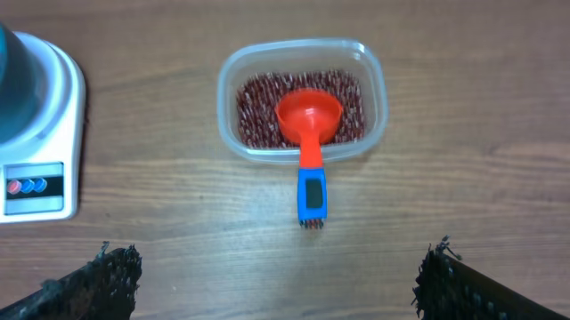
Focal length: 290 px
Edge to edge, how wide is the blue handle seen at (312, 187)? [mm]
22 millimeters
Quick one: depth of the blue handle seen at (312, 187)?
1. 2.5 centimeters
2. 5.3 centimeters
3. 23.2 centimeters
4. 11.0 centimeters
3
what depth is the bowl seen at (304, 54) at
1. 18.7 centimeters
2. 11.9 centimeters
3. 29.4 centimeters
3
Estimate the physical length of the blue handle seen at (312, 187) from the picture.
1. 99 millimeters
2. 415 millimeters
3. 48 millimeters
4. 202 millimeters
3
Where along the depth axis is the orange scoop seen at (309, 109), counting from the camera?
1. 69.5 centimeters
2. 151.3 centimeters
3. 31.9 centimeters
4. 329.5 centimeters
3
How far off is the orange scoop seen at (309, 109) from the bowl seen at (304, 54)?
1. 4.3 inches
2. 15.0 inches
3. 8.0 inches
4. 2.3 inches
4
